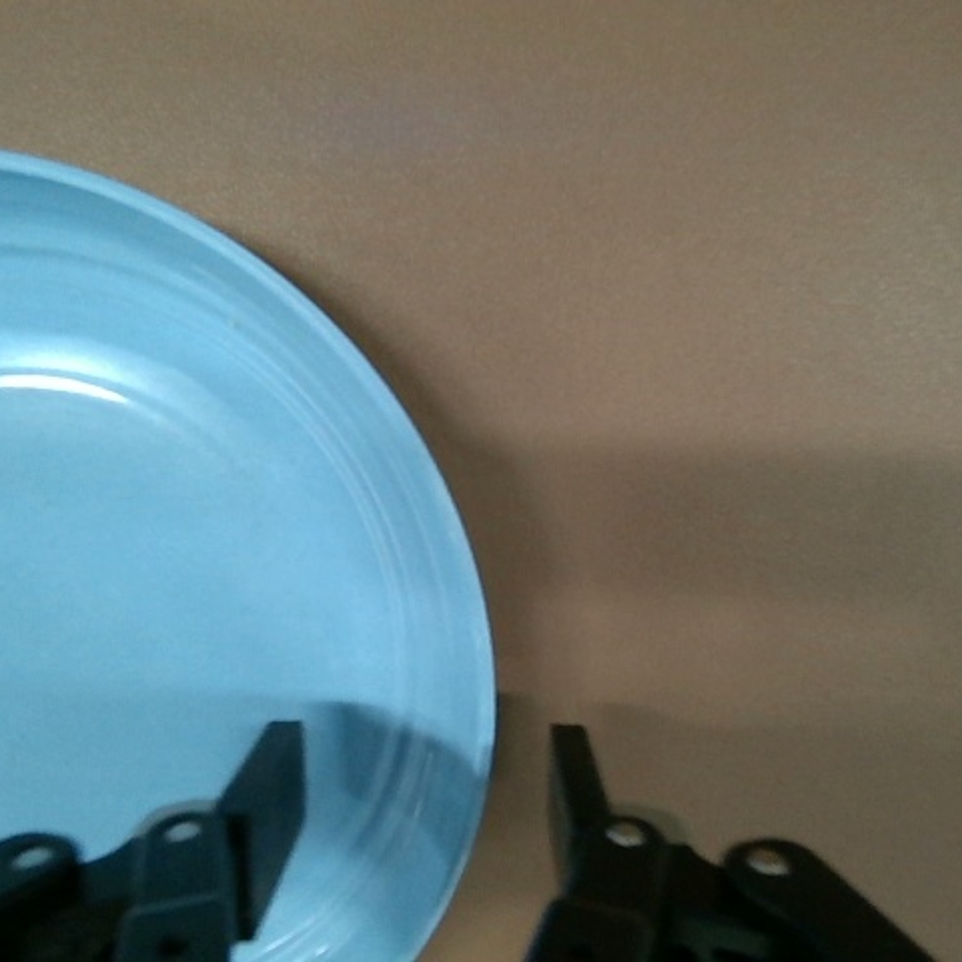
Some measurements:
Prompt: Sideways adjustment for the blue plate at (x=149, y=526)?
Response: left 5.8 cm

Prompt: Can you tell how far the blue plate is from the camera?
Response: 16.0 cm

